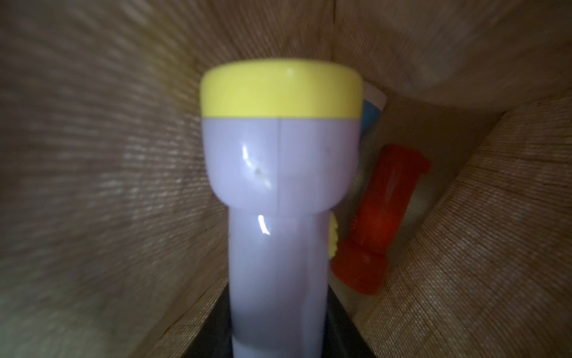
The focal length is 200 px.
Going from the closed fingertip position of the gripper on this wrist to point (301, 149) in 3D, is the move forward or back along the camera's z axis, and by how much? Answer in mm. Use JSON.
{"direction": "back", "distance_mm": 43}

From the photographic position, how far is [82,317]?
60mm

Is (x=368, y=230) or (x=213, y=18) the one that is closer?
(x=213, y=18)

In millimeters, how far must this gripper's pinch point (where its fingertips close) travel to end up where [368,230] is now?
100

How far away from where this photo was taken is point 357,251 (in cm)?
16.3

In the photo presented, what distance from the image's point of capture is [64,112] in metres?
0.04

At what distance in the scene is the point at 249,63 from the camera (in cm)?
4.8

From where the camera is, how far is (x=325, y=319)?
7.7 centimetres

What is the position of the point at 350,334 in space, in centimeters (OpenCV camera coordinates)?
(2.4, 4.9, 6.7)

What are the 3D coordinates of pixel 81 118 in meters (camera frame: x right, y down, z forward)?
(-0.041, -0.012, 0.042)

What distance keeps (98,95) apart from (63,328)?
0.06 meters

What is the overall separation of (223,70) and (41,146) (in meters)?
0.04

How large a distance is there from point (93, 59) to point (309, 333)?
3.56 inches

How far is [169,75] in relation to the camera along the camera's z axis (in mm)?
51

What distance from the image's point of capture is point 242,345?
6.9 cm

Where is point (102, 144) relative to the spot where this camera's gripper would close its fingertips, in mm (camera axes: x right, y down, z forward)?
(-41, -58, -49)

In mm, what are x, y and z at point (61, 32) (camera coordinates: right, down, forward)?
(-41, -26, 38)

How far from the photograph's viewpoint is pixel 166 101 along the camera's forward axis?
53mm

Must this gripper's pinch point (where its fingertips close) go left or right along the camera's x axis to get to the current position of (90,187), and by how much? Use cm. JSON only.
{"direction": "left", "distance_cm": 4.4}

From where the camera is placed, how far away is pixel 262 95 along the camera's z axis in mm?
49

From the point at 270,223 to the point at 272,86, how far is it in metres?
0.03

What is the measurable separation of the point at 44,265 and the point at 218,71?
58mm

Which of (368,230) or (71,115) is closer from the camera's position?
(71,115)

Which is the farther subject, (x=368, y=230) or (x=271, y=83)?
(x=368, y=230)
